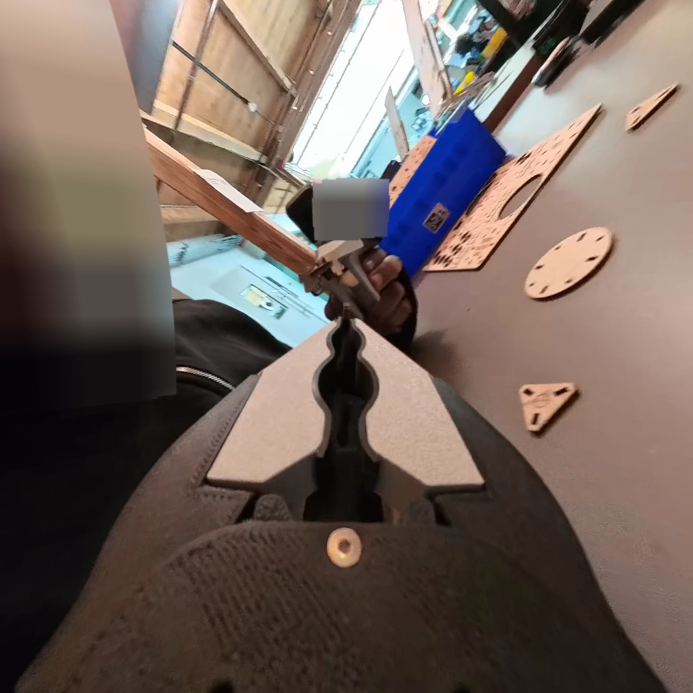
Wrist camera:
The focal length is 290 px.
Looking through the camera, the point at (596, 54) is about 37.0 cm away.
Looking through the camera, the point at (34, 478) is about 17.9 cm away.
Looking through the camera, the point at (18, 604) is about 14.8 cm away.
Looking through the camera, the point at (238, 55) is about 376.9 cm away.
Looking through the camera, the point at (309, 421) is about 7.9 cm away.
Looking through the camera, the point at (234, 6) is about 300.7 cm away.
